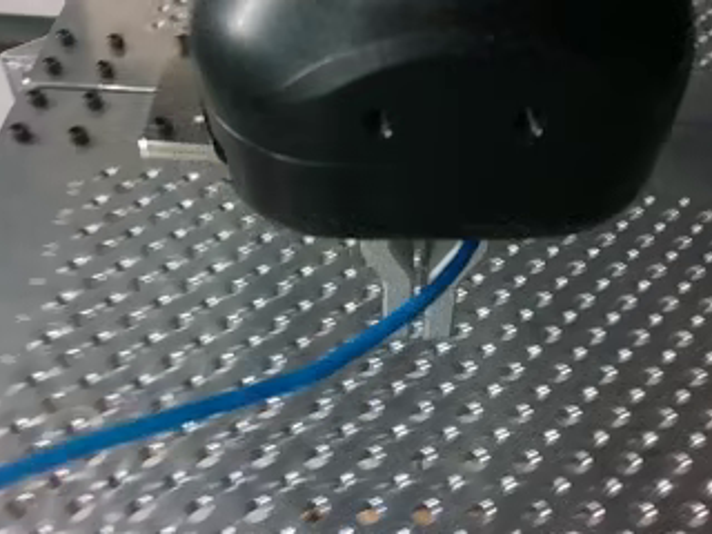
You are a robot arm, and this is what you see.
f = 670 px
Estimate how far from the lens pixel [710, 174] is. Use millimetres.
379 mm.
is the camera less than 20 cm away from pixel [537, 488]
No.
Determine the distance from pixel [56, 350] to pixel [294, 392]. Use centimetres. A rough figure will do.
10 cm.
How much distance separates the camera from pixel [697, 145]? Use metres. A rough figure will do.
0.40 m.
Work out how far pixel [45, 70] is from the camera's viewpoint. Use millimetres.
391 mm.
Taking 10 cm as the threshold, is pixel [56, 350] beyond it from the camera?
Yes.
